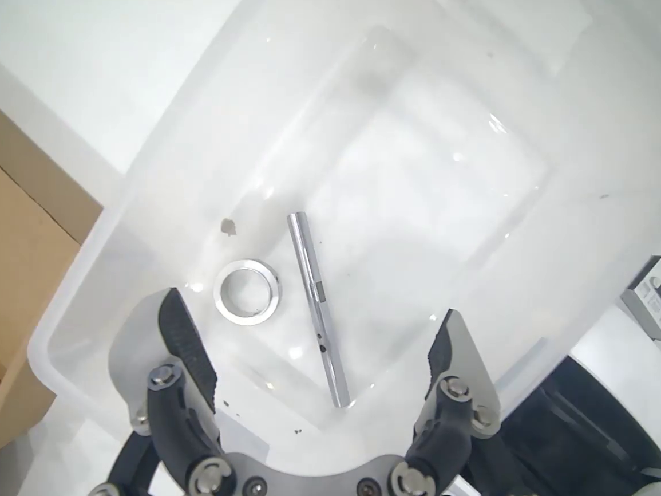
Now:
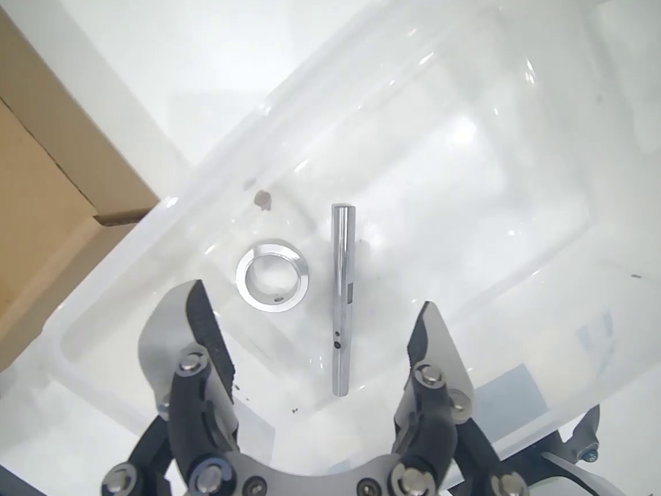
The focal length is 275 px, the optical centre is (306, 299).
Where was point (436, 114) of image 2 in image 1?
[354, 119]
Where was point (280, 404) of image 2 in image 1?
[283, 427]
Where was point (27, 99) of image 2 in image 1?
[31, 179]
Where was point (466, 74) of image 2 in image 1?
[370, 81]
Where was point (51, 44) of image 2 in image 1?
[56, 147]
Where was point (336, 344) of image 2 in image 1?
[321, 347]
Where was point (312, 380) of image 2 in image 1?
[310, 394]
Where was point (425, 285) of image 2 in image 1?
[398, 272]
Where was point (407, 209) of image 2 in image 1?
[354, 203]
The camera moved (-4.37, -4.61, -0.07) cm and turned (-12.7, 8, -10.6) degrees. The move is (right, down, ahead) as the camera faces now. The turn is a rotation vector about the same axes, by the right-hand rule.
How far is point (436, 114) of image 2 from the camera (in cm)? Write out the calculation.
In image 1: (354, 119)
Lens distortion: too large to triangulate
Depth ≈ 16.2 cm
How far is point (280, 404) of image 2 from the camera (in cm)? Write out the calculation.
In image 1: (283, 427)
Lens distortion: small
Corrected for the turn = (283, 427) rotated by (12.7, -8, 10.6) degrees = (230, 352)
Disparity in y = 352 - 404 = -52 px
Pixels from centre = 352 - 299 = 53 px
Depth = (focal length · move down - pixels from centre · move ahead) / disparity = (275 · (-4.61) - 53 · (-0.07)) / (-52) = (-1267.75 - (-3.71)) / (-52) = -1264.04 / (-52) = 24.3 cm
